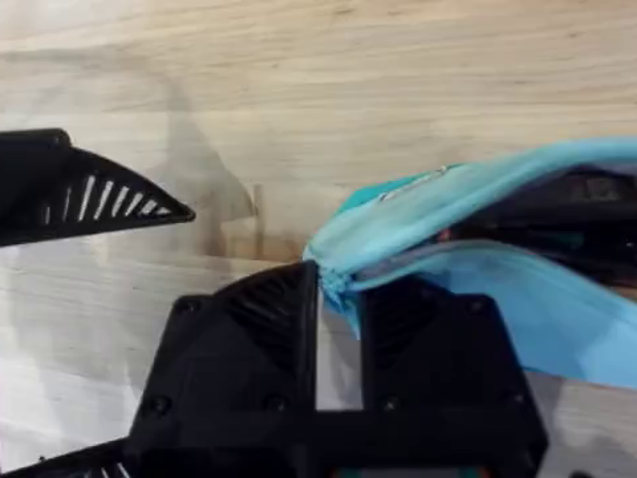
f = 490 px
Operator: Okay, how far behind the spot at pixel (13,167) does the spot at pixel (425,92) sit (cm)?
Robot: 6.7
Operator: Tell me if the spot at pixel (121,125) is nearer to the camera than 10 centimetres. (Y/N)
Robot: N
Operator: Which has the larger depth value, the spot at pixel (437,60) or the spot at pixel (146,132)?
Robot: spot at pixel (146,132)
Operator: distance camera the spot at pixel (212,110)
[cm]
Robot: 30.6
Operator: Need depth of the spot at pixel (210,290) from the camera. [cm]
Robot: 30.5
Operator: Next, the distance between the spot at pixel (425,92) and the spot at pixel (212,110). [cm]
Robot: 13.2
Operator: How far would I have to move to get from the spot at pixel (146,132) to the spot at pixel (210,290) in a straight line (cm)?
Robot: 11.4
